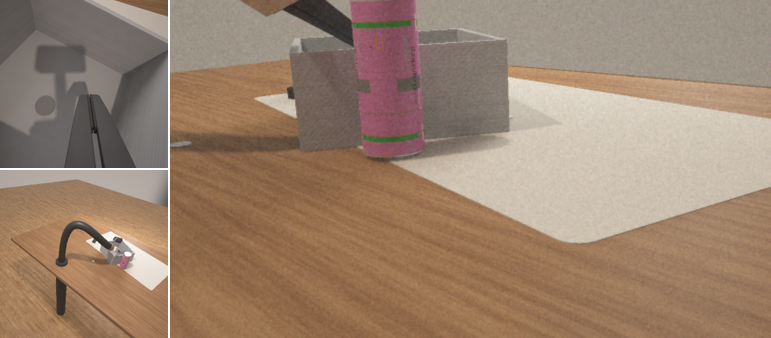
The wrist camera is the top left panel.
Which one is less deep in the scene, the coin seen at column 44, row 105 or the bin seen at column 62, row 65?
the coin
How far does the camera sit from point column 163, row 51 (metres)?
around 0.132 metres
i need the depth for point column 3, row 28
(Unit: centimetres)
around 12.8 centimetres
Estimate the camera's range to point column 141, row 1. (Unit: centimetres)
around 31.4 centimetres
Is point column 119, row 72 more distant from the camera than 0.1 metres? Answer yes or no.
yes
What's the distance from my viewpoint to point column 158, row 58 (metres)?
around 0.142 metres
